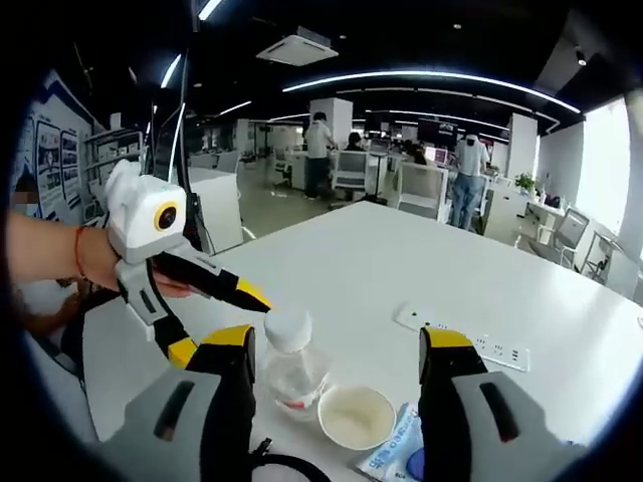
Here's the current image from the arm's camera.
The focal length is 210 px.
Question: Kindly provide the distance between the surface at 437,90 and the surface at 368,175.
Answer: 3.45 m

Question: what depth is the surface at 368,175 at
Answer: 2.75 m

Question: Work out how far the surface at 437,90 is from the camera's viewpoint.
Answer: 3.76 m

Question: Compute the depth of the surface at 379,162 in camera coordinates.
Answer: 3.41 m

Question: Which sits in front relative to the camera, the surface at 405,403 or the surface at 413,275?
Answer: The surface at 405,403

Question: how far away is the surface at 405,403 from the surface at 192,161
Answer: 4.97 m

Question: Depth to the surface at 192,161, please.
Answer: 3.65 m

Question: quick q: the surface at 330,237 under 1.5 m from the cam? (Y/N)
Answer: Y

